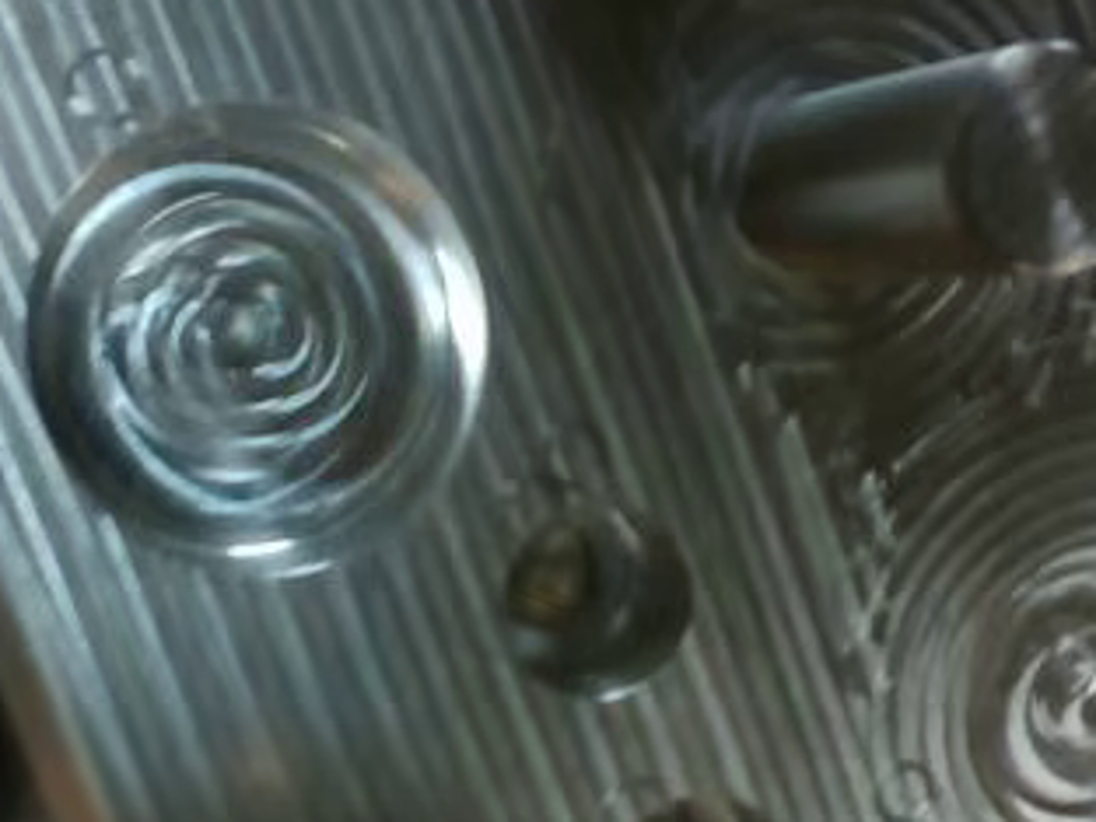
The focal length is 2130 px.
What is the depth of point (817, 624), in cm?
20.3
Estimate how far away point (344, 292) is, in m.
0.191
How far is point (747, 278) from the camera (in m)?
0.195
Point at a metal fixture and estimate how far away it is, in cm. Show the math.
Position in the image: (992, 159)
Edges: (940, 66), (943, 272)
Apparent span = sqrt((943 - 940)^2 + (272 - 66)^2) = 206 px
Actual span ≈ 1.5 cm
Depth = focal length * actual span / apparent span = 2130 * 1.5 / 206 = 15.5 cm
